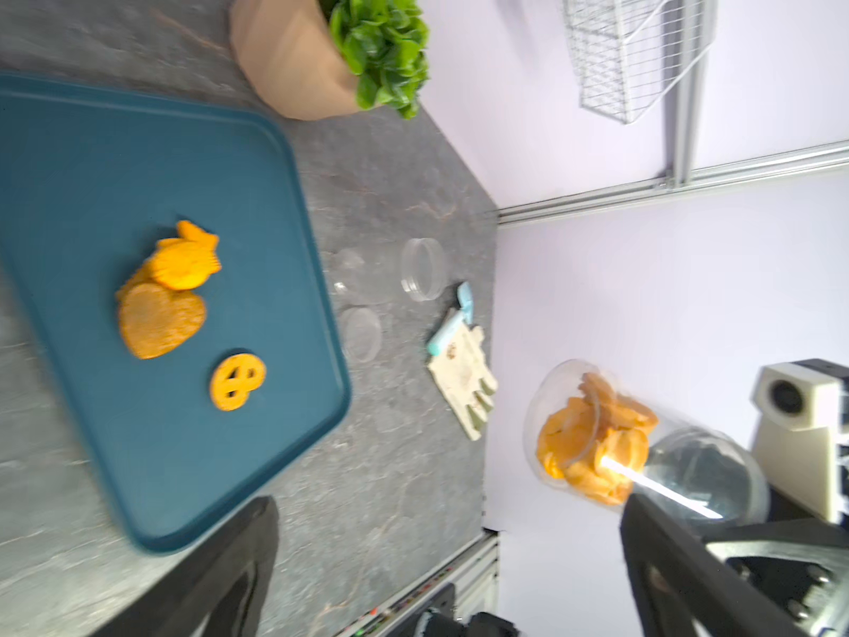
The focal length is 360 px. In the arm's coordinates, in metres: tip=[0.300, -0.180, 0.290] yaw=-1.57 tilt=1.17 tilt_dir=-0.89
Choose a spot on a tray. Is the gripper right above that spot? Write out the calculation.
Tray: pixel (84, 166)
Going straight down, the gripper lands at: (68, 435)
Error right in the image: about -0.013 m (as if seen from straight overhead; perspective puts the point's pixel right of the landing spot)
Error up in the image: about 0.160 m
Image right, in the arm's axes = (cos(yaw), sin(yaw)) = (cos(-1.57), sin(-1.57)) = (0.001, -1.000)
Image up, in the arm's axes = (-sin(yaw), cos(yaw)) = (1.000, 0.001)
Move = error right * image right + error up * image up = -0.013 * (0.001, -1.000) + 0.160 * (1.000, 0.001) = (0.160, 0.013) m
New position = tip + move = (0.300, -0.180) + (0.160, 0.013) = (0.460, -0.167) m
Length of the move = sqrt(0.160^2 + 0.013^2) = 0.161 m
Lined up (within 0.02 m)? 0.161 >= 0.02, so no
